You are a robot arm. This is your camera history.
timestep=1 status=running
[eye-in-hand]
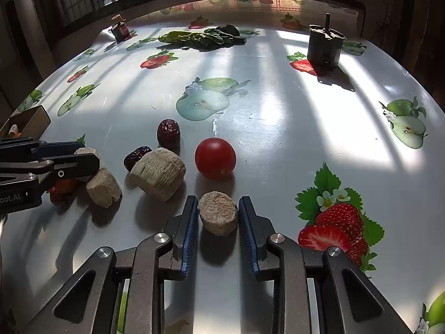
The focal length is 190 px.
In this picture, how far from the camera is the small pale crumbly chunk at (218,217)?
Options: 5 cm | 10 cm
10 cm
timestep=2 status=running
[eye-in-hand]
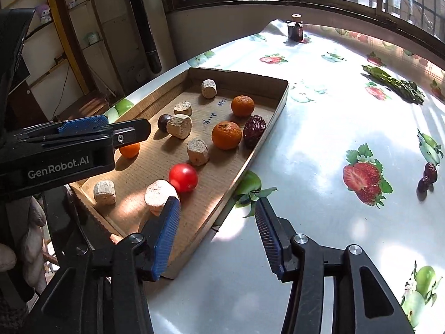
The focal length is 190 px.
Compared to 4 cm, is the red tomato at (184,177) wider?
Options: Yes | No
No
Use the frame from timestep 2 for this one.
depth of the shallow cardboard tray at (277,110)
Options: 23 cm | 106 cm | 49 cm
23 cm
